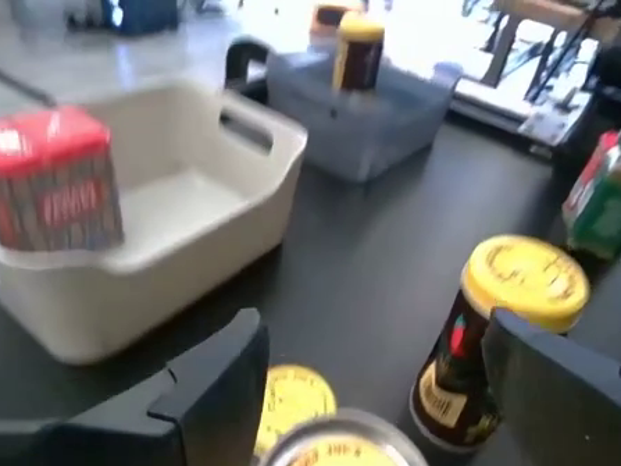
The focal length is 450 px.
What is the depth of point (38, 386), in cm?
22.8
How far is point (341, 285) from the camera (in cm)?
32.1
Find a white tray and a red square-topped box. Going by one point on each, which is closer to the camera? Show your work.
White tray: at (207, 182), depth ≈ 38.6 cm
Red square-topped box: at (38, 152), depth ≈ 24.0 cm
Compare the depths: 24.0 < 38.6
Closer: red square-topped box
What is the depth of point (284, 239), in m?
0.352
